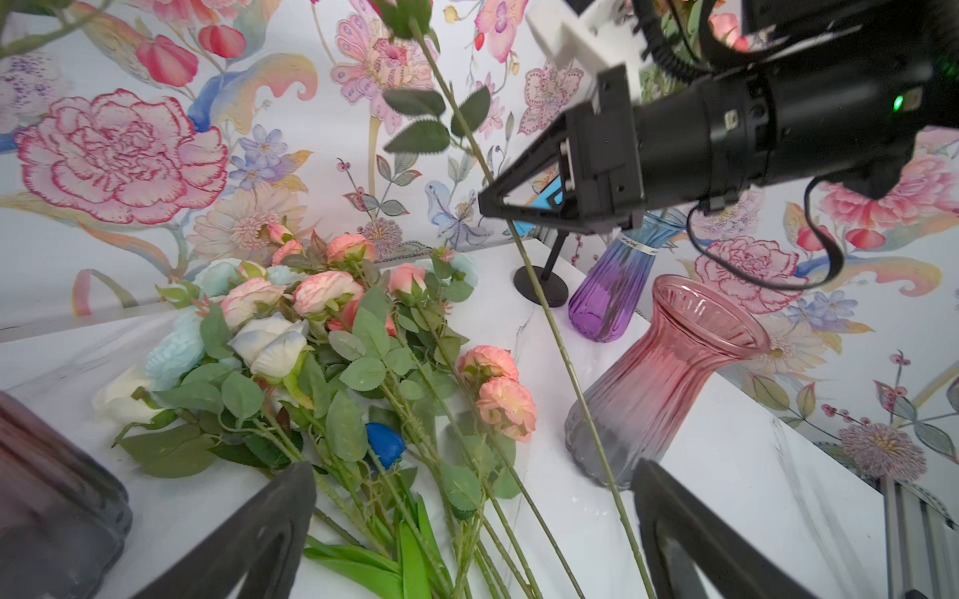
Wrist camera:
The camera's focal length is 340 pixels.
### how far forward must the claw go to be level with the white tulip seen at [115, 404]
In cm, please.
14.4

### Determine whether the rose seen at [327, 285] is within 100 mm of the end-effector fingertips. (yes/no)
no

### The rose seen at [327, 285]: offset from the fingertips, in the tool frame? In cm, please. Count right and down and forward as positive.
[-15.7, 6.8, 26.1]

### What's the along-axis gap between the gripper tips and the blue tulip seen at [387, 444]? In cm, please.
15.8

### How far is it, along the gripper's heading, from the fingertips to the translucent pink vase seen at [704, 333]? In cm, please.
15.6

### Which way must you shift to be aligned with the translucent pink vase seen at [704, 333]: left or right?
right

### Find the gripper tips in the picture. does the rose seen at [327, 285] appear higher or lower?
higher

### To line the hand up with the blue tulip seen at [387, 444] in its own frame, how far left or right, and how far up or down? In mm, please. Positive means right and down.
[-81, 172]

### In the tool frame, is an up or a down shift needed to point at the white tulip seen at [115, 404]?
down

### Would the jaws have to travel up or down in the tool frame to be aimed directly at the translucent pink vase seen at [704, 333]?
down

